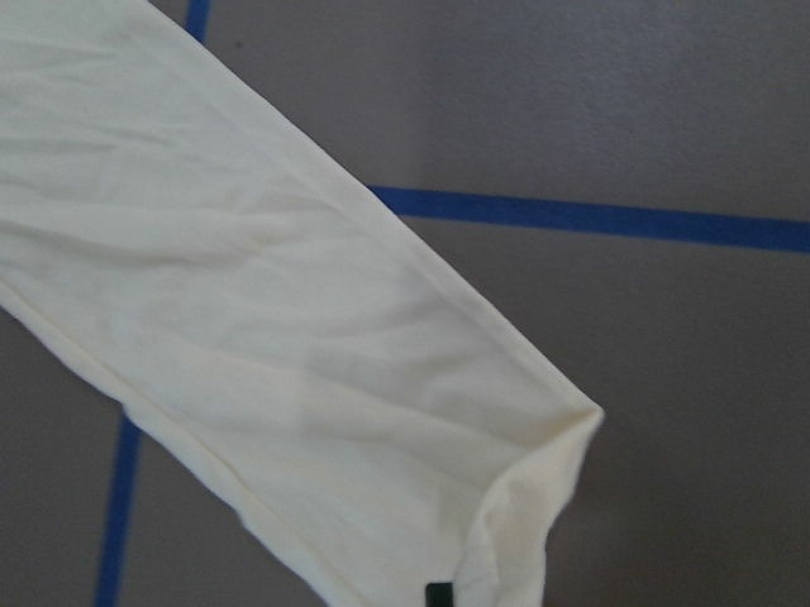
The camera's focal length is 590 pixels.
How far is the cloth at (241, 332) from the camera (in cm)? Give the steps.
Actual size: about 12.4 cm
Opposite edges: (150, 432), (369, 192)
Size in pixels = sqrt((369 - 150)^2 + (432 - 192)^2) = 325 px
Distance = focal length * actual size / size in pixels = 590 * 12.4 / 325 = 22.5 cm
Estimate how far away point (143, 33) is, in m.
0.24
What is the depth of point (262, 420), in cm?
21.4
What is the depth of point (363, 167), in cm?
21.8
